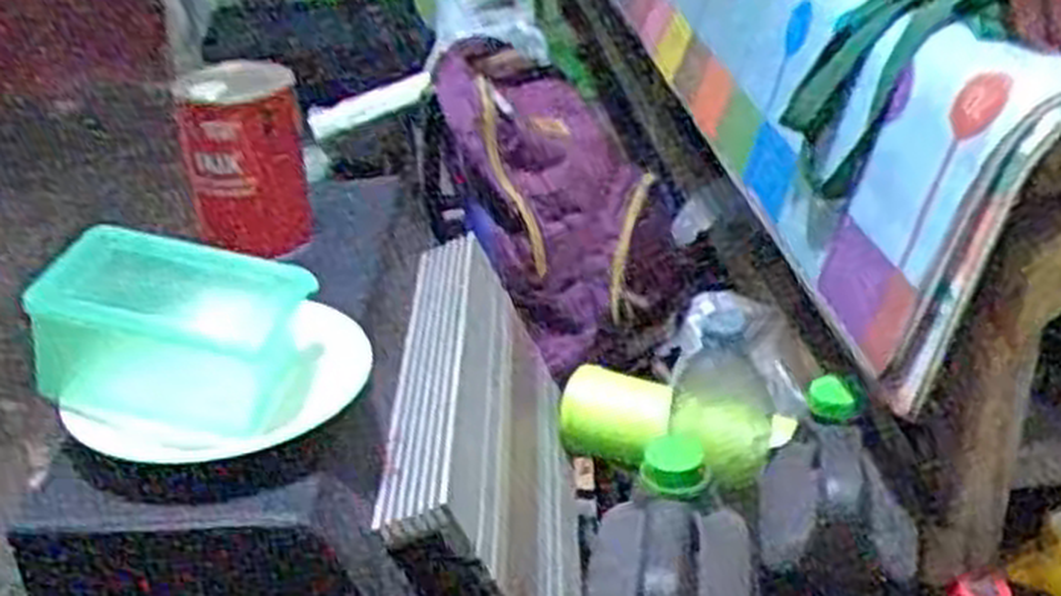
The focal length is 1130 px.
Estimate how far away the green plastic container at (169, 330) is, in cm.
77.0
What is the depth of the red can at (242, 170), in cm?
103.2
